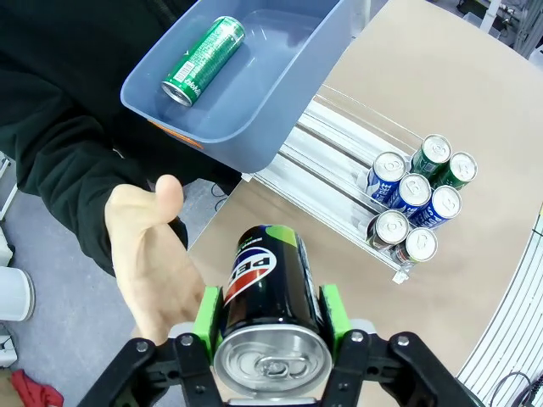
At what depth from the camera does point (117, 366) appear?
8.4 centimetres

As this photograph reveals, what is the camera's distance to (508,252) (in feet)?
1.631

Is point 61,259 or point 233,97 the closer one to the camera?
point 233,97

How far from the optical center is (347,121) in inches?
24.52

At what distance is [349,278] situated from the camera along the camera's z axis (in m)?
0.547

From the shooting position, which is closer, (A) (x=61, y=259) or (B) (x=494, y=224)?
(B) (x=494, y=224)

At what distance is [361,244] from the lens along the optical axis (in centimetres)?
55.4

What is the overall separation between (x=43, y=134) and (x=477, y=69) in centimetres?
93.3

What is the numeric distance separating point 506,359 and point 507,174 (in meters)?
0.468

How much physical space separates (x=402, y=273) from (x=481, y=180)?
27.4 cm

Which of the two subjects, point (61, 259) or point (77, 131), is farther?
point (61, 259)

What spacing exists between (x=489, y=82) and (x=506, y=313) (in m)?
0.586

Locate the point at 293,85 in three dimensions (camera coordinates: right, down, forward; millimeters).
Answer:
(20, -124, 298)

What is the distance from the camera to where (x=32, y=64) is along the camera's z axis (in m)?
0.303

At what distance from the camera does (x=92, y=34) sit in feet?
1.127

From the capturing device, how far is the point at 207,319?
0.388 feet

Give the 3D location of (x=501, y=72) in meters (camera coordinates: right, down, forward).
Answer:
(0.605, -0.354, 0.595)

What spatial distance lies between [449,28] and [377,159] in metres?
0.573

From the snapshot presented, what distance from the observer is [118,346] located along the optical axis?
4.794 feet

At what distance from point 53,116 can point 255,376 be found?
1.456 ft

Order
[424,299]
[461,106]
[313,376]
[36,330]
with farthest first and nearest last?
[36,330]
[461,106]
[424,299]
[313,376]

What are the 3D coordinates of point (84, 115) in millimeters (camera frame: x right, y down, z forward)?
(-298, -141, 403)

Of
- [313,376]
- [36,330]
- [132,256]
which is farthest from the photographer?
[36,330]
